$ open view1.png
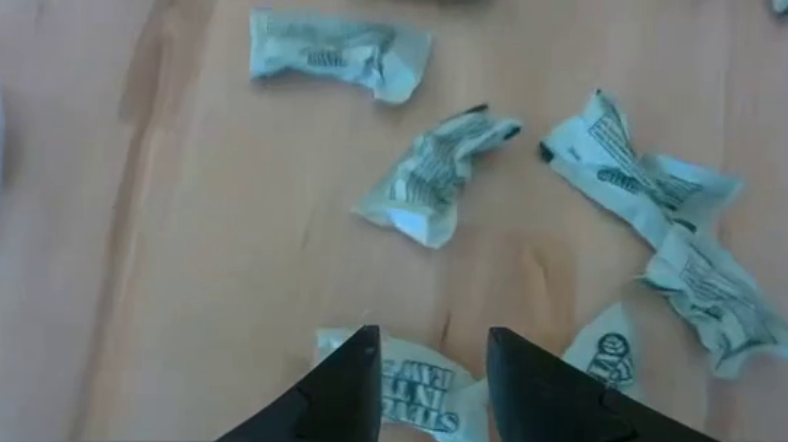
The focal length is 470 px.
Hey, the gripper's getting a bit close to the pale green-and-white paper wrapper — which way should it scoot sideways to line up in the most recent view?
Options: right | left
right
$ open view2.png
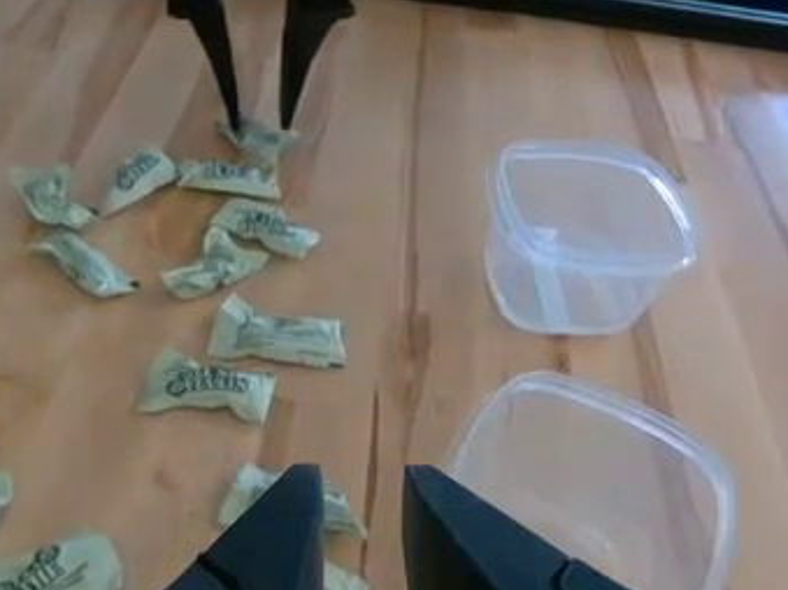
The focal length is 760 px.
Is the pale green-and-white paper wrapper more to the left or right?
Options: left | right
left
